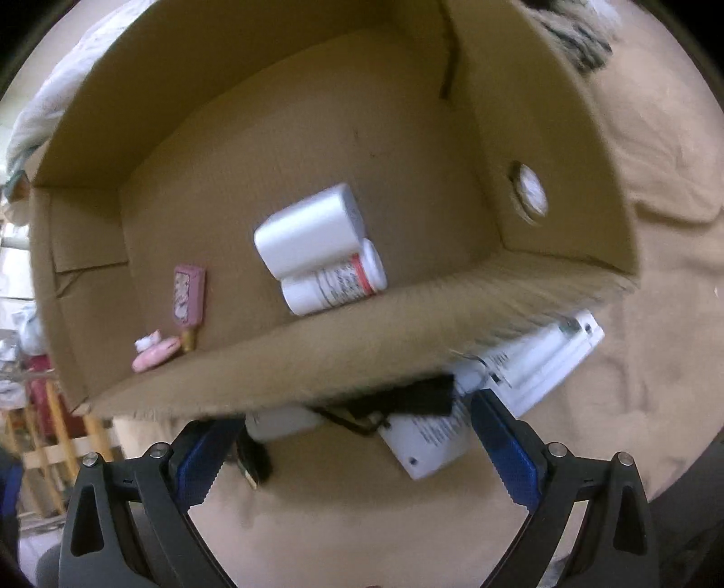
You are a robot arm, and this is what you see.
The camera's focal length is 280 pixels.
Query: Which has the larger distance to the camera, the spot at pixel <133, 254> or the spot at pixel <592, 344>?
Result: the spot at pixel <133, 254>
Query: Which has the larger distance to the camera, the spot at pixel <442, 389> or the spot at pixel <400, 281>?
Result: the spot at pixel <400, 281>
Query: Which has the larger distance to the camera, the spot at pixel <545, 432> or the spot at pixel <226, 98>?
Result: the spot at pixel <226, 98>
